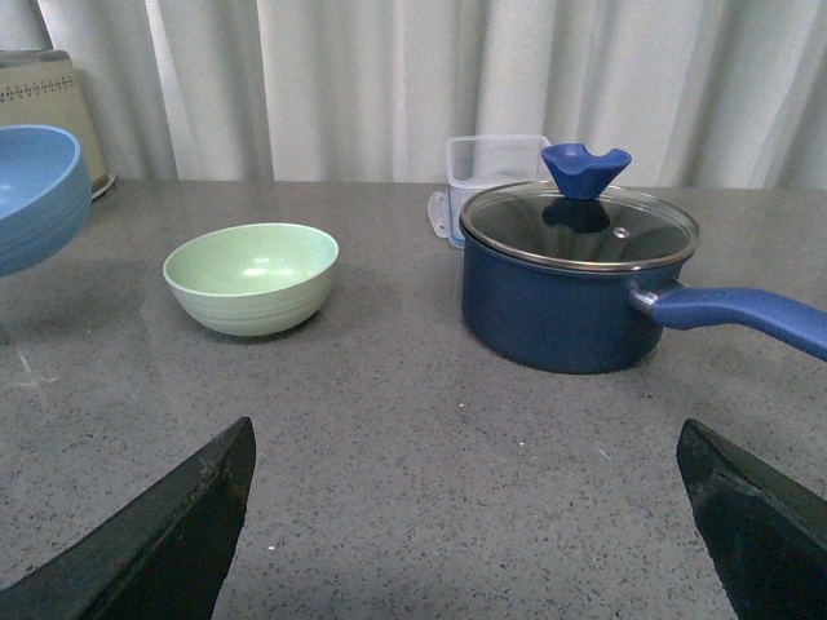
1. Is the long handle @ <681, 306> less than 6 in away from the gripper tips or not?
nope
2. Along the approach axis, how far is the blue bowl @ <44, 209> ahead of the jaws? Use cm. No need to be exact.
24
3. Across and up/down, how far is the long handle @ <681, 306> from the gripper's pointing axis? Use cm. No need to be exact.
right: 15; down: 7
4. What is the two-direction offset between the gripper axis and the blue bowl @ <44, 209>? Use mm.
left: 246; down: 35
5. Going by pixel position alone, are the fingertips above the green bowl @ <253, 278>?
nope
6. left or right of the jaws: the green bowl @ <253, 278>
left
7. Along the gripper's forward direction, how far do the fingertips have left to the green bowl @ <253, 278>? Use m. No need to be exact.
0.35
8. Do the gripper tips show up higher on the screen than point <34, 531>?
yep
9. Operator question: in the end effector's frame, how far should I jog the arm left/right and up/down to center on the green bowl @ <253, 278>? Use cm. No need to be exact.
left: 15; down: 13
